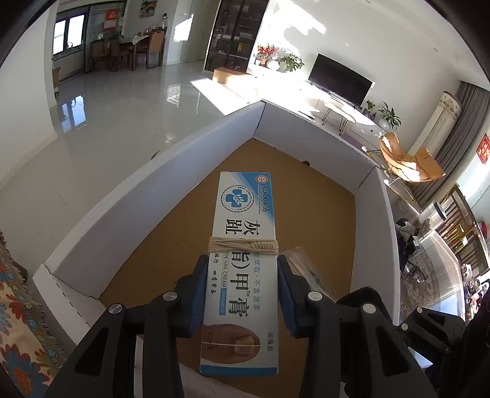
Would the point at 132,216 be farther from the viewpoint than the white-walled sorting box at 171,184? nope
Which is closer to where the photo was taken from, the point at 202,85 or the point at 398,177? point at 398,177
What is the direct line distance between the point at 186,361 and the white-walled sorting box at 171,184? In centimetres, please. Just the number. 20.0
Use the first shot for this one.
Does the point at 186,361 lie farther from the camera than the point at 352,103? nope
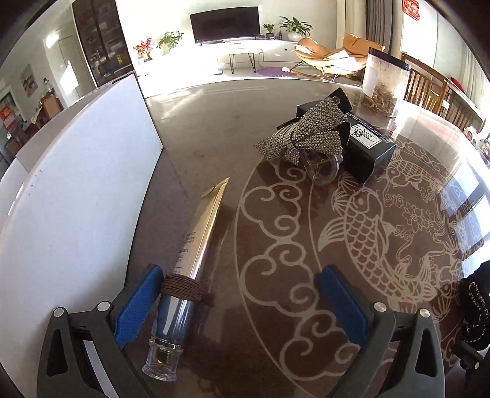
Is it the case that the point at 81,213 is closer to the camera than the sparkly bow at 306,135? yep
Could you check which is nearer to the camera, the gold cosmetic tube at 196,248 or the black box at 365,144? gold cosmetic tube
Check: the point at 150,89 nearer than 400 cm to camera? yep
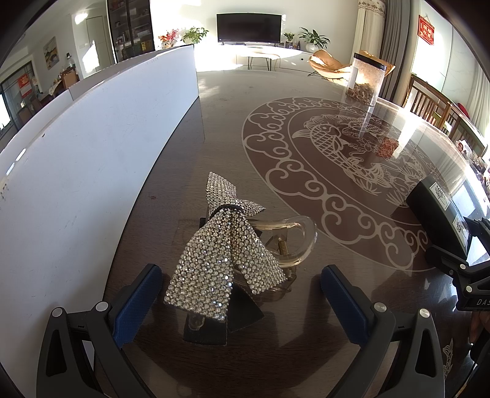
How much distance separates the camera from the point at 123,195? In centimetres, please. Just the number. 13.2
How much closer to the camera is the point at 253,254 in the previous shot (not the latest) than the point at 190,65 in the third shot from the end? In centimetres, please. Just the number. 295.8
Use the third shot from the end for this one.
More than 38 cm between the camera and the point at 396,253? nope
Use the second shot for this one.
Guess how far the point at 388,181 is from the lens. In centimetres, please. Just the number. 15.4
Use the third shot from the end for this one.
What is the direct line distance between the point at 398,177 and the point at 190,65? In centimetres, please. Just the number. 429.1
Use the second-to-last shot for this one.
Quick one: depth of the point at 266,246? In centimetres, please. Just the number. 13.2
